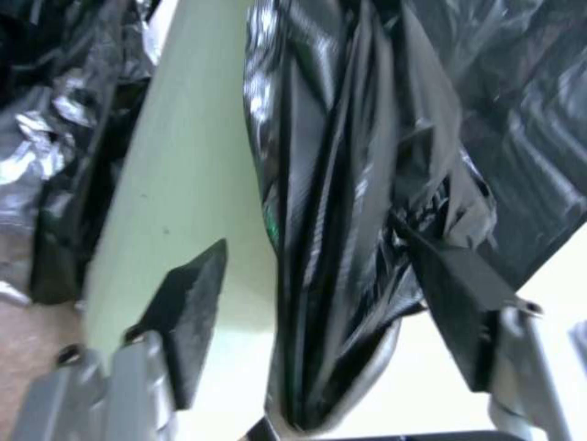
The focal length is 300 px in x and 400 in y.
Tell me the distance from the viewpoint to the spot at pixel (519, 149). 368 millimeters
How distant is the spot at pixel (535, 168) from the spot at pixel (492, 150)? 49 millimeters
What's the z-distance of the spot at pixel (535, 168) from the camera? 361 millimeters
Give me the depth of the spot at pixel (555, 64). 355 millimeters
Quick check: how far is the spot at pixel (82, 162) from the spot at pixel (498, 76)? 537 millimeters
Say the depth of the spot at pixel (492, 150). 380 millimeters
